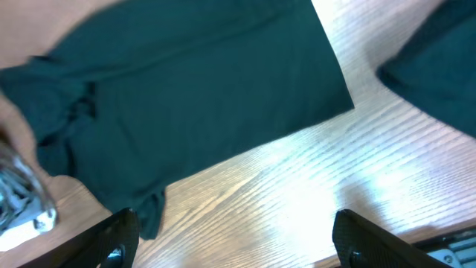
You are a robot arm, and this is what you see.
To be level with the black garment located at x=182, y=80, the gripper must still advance 31.4 centimeters.
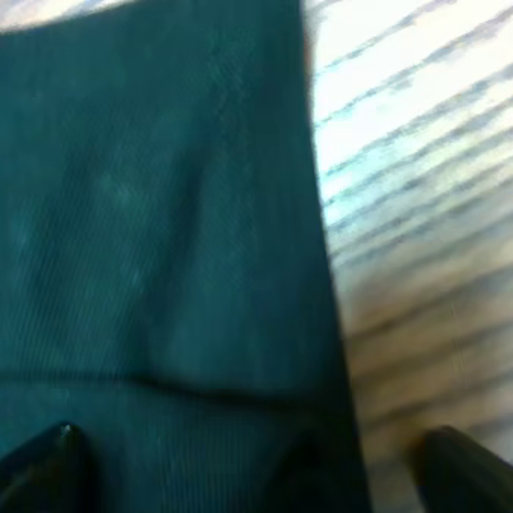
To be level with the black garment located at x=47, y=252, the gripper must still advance 2.9 centimeters.
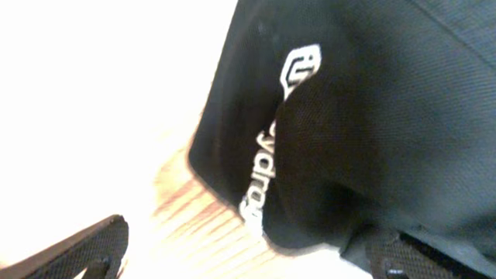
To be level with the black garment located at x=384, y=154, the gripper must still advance 0.8 centimeters.
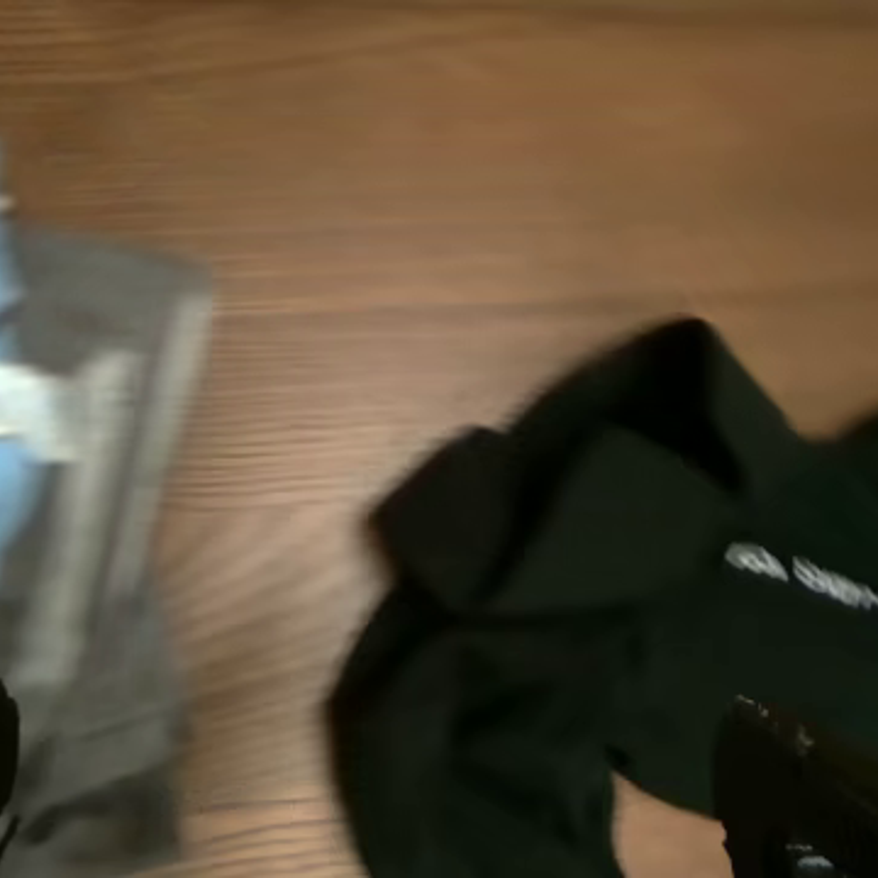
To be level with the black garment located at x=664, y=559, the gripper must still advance 19.7 centimeters.
